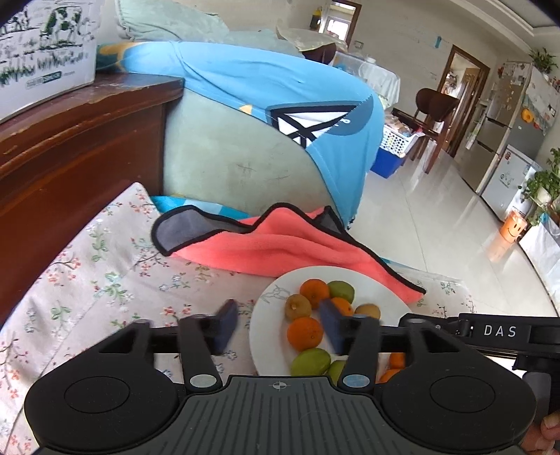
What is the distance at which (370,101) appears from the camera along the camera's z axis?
11.22 inches

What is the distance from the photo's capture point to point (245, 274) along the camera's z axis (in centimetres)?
30.4

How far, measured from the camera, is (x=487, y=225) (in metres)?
1.739

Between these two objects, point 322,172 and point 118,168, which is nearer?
point 118,168

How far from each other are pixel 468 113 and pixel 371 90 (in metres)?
4.582

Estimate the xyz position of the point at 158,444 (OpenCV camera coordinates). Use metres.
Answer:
(-0.025, 0.042, 0.037)

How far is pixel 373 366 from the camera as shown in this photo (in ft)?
0.214

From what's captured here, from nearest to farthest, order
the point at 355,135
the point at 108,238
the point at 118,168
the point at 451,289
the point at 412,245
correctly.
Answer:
the point at 108,238, the point at 118,168, the point at 355,135, the point at 451,289, the point at 412,245

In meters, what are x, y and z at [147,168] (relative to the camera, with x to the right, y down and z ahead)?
(-0.198, -0.110, 0.341)

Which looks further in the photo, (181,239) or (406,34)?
(406,34)

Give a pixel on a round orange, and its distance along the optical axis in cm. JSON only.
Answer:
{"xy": [304, 334], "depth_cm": 22.4}

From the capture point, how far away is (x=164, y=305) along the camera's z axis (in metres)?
0.240

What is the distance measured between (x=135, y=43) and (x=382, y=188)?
151.0cm

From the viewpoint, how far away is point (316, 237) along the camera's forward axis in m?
0.326

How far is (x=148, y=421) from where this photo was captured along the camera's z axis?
43 millimetres

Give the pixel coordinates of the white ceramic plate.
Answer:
(381, 300)

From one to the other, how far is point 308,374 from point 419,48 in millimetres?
4846

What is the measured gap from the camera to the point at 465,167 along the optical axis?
2661 millimetres

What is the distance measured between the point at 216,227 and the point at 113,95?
0.645 feet
